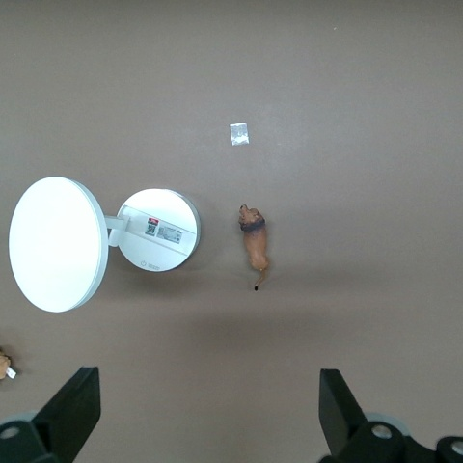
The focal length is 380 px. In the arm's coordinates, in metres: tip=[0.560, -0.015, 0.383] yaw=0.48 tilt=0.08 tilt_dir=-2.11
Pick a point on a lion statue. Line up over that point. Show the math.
Lion statue: pixel (256, 247)
Spot straight below the gripper: (245, 247)
Gap right in the picture: about 0.015 m
Gap up in the picture: about 0.001 m
Picture right, in the arm's axes = (cos(yaw), sin(yaw)) = (cos(0.48), sin(0.48)) = (0.887, 0.462)
Picture up, in the arm's axes = (-sin(yaw), cos(yaw)) = (-0.462, 0.887)
Move = gap right * picture right + gap up * picture up = 0.015 * (0.887, 0.462) + 0.001 * (-0.462, 0.887) = (0.013, 0.008) m
Goal = tip + move = (0.560, -0.015) + (0.013, 0.008) = (0.573, -0.007) m
Distance to move = sqrt(0.013^2 + 0.008^2) = 0.015 m
Lined up before the move (within 0.02 m)? 0.015 < 0.02, so yes
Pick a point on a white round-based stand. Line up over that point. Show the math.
White round-based stand: pixel (159, 230)
Spot straight below the gripper: (245, 247)
Gap right in the picture: about -0.121 m
Gap up in the picture: about 0.023 m
Picture right, in the arm's axes = (cos(yaw), sin(yaw)) = (cos(0.48), sin(0.48)) = (0.887, 0.462)
Picture up, in the arm's axes = (-sin(yaw), cos(yaw)) = (-0.462, 0.887)
Move = gap right * picture right + gap up * picture up = -0.121 * (0.887, 0.462) + 0.023 * (-0.462, 0.887) = (-0.118, -0.036) m
Goal = tip + move = (0.560, -0.015) + (-0.118, -0.036) = (0.442, -0.051) m
Distance to move = sqrt((-0.118)^2 + (-0.036)^2) = 0.123 m
Lined up before the move (within 0.02 m)? 0.123 >= 0.02, so no
